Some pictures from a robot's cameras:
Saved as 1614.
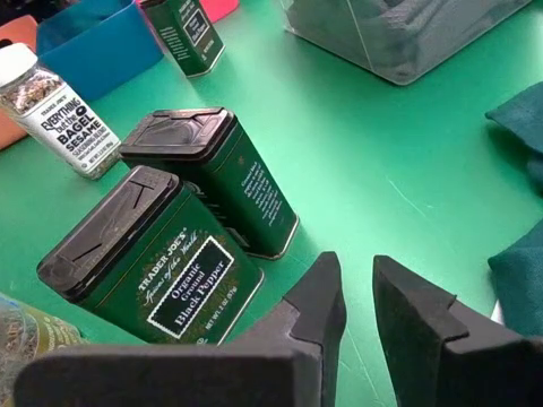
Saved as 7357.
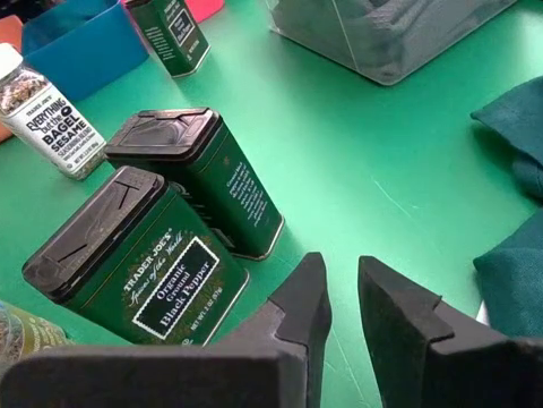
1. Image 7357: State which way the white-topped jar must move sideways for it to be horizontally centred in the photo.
Right.
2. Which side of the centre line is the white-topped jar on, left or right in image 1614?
Left.
